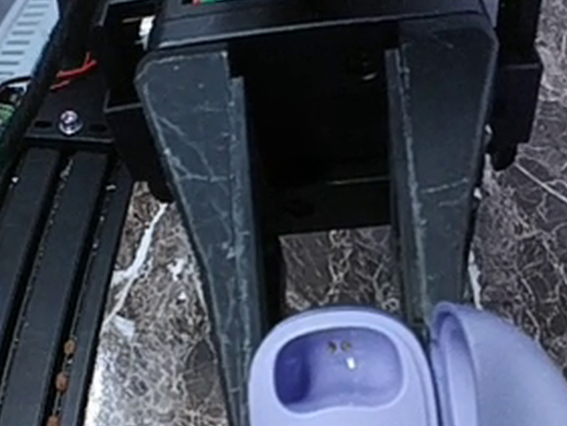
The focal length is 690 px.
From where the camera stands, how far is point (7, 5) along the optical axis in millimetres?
474

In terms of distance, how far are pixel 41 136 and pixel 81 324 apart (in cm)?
12.3

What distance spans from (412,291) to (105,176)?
0.297 metres

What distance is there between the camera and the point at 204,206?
0.120 meters

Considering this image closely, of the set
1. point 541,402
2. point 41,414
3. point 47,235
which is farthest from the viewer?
point 47,235

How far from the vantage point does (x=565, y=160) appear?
0.416m

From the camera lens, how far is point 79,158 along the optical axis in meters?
0.386

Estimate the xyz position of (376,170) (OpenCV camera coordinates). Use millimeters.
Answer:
(23, -10, 168)

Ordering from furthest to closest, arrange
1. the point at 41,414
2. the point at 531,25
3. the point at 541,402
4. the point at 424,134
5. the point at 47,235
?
the point at 47,235 > the point at 41,414 > the point at 531,25 > the point at 424,134 > the point at 541,402

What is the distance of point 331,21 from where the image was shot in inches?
5.19

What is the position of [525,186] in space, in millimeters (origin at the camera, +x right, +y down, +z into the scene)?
(145, -17, 399)

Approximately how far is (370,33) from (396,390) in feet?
0.236

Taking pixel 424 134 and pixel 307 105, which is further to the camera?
pixel 307 105

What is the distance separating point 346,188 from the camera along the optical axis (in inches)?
6.64

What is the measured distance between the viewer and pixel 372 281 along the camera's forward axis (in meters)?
0.350

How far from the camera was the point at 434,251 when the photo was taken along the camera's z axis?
0.112m

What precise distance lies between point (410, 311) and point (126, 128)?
0.084 metres

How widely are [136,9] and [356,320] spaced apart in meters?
0.094

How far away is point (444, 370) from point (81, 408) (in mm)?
247

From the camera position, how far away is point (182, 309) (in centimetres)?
33.3

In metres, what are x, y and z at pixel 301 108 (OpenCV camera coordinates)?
(0.004, -0.023, 0.151)

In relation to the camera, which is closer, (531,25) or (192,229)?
(192,229)

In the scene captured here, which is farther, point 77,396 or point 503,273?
point 503,273
